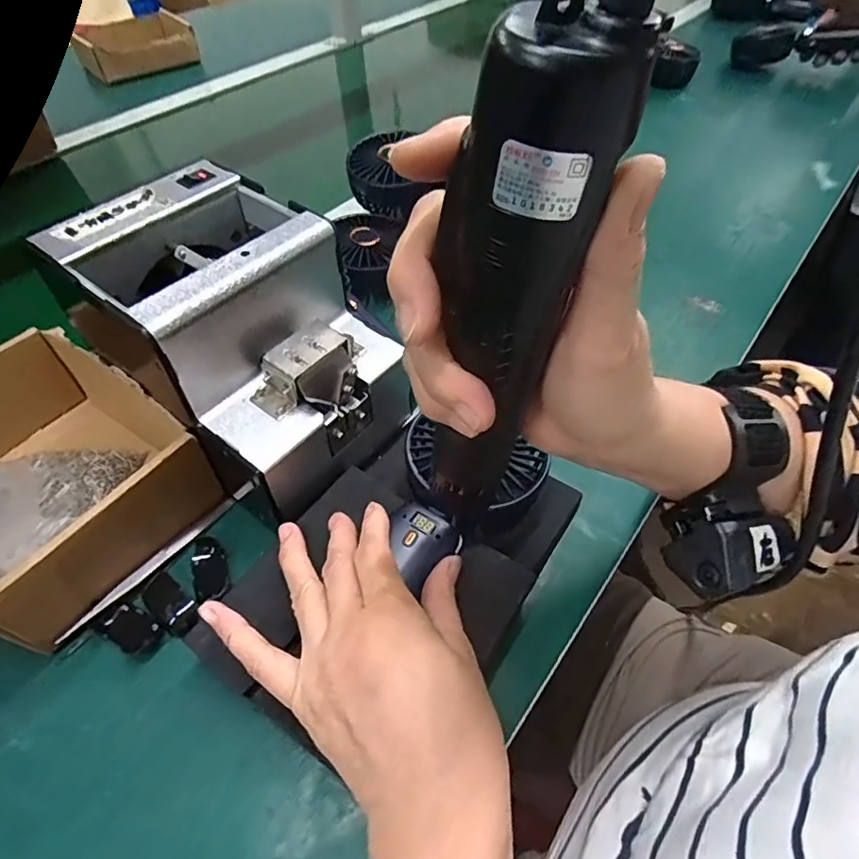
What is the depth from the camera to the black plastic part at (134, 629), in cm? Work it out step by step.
Opposite edges: (109, 610), (156, 649)
True size across the line of sight ≈ 3.5 cm
Apparent size = √((156 − 109)² + (649 − 610)²) = 61 px
Focal length ≈ 540 px
Depth = focal length × true size ÷ apparent size = 540 × 3.5 ÷ 61 = 31.0 cm
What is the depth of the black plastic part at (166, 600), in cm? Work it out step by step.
Opposite edges: (148, 581), (191, 629)
True size across the line of sight ≈ 3.8 cm
Apparent size = √((191 − 148)² + (629 − 581)²) = 64 px
Depth = focal length × true size ÷ apparent size = 540 × 3.8 ÷ 64 = 32.1 cm
